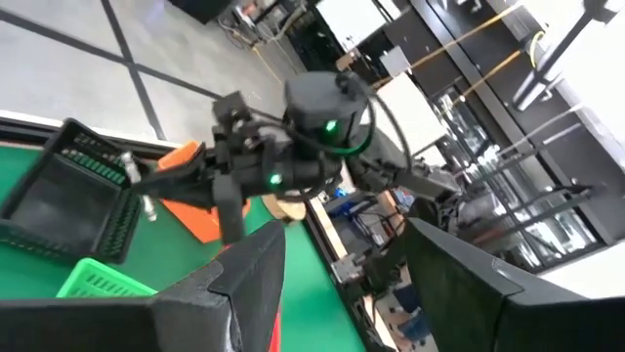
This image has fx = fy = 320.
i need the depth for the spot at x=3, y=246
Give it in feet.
~1.0 feet

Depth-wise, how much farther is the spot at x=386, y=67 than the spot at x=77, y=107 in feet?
~6.6 feet

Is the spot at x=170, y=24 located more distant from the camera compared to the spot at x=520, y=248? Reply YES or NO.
NO

